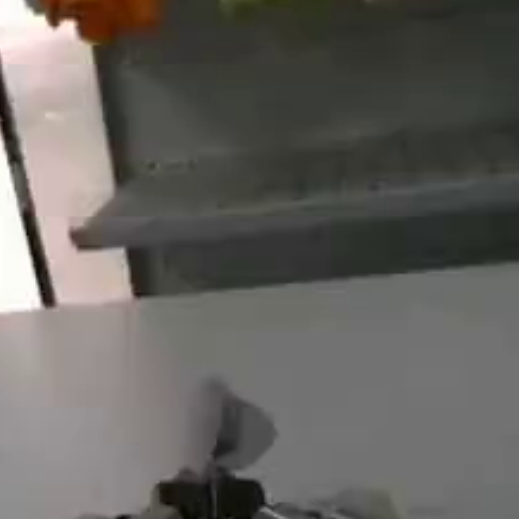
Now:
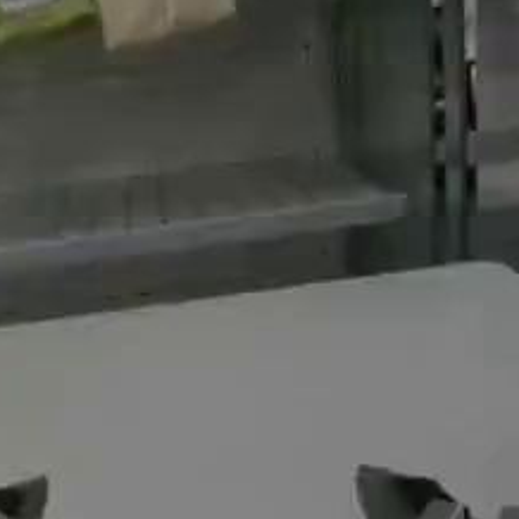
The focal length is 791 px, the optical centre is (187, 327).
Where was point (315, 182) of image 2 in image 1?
out of view
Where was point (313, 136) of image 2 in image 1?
out of view
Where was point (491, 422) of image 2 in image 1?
out of view
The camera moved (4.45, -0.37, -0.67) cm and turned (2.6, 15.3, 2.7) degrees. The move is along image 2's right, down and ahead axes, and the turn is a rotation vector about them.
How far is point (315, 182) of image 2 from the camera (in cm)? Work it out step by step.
Same point in image 1: out of view, so can't triangulate
Depth ≈ 135.7 cm
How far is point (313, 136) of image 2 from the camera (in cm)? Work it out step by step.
Same point in image 1: out of view, so can't triangulate
Depth ≈ 153.2 cm
